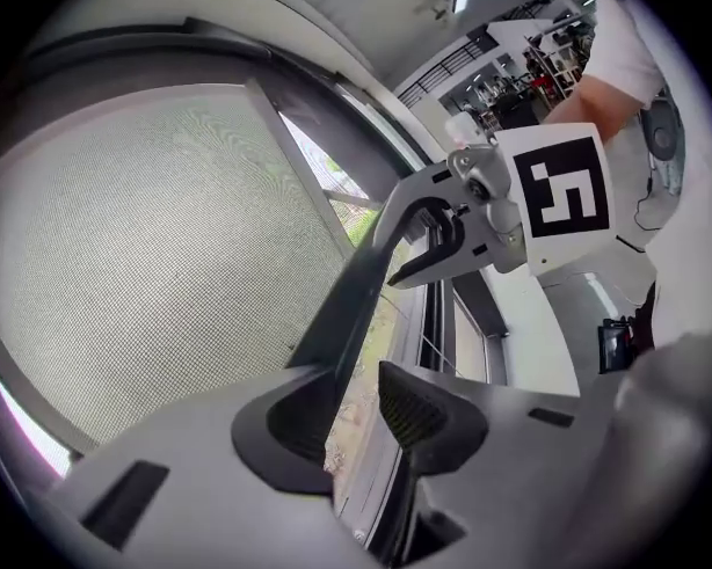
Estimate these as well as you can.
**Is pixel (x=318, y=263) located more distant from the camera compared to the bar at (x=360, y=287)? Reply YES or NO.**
YES

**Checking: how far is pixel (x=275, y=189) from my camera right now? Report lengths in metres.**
0.423 metres

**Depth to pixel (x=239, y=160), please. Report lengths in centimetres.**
32.9 centimetres

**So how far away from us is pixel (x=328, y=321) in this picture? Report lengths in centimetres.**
13.3 centimetres

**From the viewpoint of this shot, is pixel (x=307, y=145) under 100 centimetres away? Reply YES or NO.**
YES

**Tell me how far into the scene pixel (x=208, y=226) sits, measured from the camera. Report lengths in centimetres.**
27.5 centimetres

